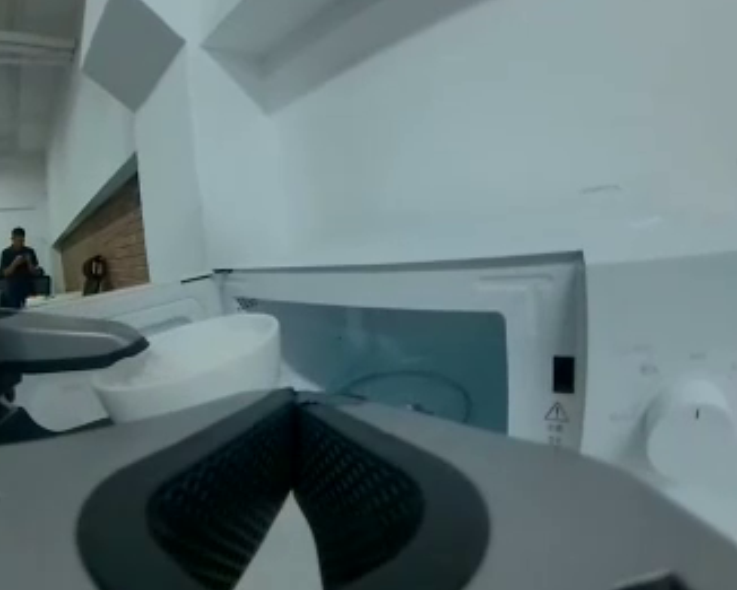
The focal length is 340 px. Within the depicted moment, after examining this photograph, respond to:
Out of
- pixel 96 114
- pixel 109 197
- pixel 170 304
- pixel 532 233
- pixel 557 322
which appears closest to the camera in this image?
pixel 557 322

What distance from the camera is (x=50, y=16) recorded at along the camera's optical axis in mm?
1235

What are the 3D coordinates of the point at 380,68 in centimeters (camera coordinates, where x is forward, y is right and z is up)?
(47.4, 3.3, 35.5)

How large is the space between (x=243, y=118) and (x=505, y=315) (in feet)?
2.056

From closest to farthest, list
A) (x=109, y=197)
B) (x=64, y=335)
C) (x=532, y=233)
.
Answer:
(x=64, y=335)
(x=532, y=233)
(x=109, y=197)

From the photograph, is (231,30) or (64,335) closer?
(64,335)

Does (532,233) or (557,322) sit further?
(532,233)

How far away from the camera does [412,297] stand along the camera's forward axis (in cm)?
22.5

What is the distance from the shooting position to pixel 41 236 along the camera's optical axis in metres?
3.094

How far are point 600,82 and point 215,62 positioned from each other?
2.139 ft

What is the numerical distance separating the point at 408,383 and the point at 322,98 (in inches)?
19.63

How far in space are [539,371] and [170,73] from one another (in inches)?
31.33

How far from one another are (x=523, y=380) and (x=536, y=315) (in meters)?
0.040

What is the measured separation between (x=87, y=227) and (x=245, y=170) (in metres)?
2.348

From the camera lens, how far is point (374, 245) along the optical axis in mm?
569

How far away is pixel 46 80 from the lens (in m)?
1.819

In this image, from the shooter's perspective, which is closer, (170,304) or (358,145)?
(170,304)

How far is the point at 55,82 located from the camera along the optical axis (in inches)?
74.56

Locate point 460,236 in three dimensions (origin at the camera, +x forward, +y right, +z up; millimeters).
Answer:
(483, 131, 80)

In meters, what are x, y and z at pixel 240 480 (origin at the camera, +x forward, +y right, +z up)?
(0.084, -0.032, -0.051)

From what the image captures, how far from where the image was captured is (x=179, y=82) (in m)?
0.520

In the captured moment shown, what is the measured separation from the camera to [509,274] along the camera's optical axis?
0.611ft

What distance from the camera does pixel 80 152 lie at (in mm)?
1454
